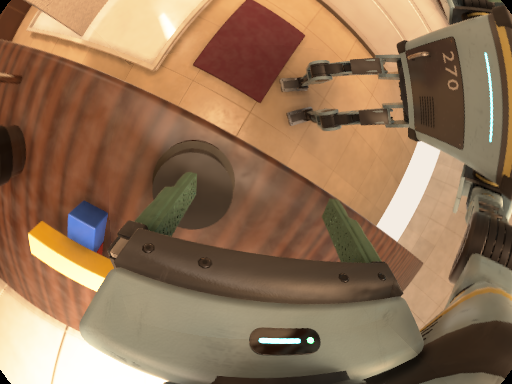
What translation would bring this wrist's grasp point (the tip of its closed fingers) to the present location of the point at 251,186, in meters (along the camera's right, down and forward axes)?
(-0.013, -0.012, 0.124)

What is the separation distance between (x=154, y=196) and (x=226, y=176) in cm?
8.5

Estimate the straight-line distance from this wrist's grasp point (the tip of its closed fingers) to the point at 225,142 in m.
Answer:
0.124

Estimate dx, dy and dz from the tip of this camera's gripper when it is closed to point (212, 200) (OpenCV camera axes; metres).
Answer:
(-0.055, 0.006, 0.056)

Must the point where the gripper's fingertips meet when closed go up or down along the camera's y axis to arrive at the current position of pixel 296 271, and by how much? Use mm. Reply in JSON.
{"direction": "down", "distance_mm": 24}

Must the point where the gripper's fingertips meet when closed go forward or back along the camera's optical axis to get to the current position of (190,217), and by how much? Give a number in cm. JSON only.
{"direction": "forward", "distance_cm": 5.6}

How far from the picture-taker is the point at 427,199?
2.019 m

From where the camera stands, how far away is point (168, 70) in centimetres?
84.6

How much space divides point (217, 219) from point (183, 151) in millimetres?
89

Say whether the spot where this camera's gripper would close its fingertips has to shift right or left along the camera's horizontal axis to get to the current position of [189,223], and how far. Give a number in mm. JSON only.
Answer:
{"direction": "left", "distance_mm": 85}

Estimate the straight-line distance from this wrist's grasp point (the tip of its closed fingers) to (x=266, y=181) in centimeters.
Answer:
13.0

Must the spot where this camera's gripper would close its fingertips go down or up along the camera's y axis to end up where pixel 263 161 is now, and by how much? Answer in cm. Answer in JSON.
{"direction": "up", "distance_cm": 4.8}

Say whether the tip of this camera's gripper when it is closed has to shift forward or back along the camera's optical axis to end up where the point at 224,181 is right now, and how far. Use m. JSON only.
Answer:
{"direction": "forward", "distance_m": 0.053}

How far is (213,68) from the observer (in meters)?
0.901

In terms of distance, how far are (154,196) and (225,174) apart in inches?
3.32

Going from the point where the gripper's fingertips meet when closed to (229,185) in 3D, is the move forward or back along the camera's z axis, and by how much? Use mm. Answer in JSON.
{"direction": "forward", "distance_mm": 56}

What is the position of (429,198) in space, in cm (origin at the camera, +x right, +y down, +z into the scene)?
(263.9, 9.9, 199.2)

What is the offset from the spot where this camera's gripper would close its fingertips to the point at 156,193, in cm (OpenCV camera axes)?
(-11.6, -0.2, 3.4)

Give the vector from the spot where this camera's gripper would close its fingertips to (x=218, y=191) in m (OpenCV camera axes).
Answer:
(-0.048, -0.004, 0.055)

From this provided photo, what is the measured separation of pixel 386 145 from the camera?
1503 mm
